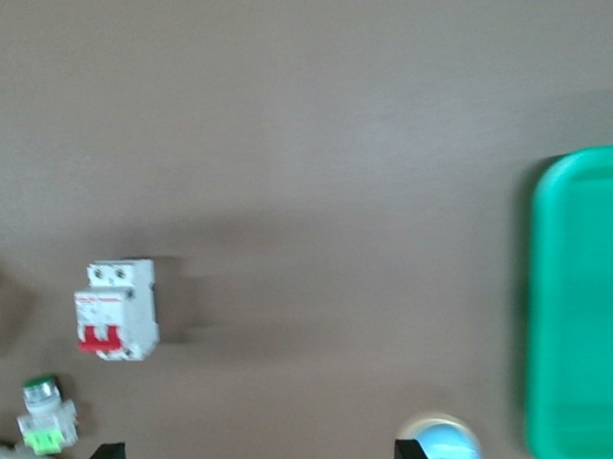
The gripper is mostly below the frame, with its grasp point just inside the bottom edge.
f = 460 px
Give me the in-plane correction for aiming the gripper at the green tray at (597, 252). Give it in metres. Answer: right 0.261, up 0.061
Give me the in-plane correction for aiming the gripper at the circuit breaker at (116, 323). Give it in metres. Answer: left 0.118, up 0.009
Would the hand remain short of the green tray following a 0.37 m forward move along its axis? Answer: no
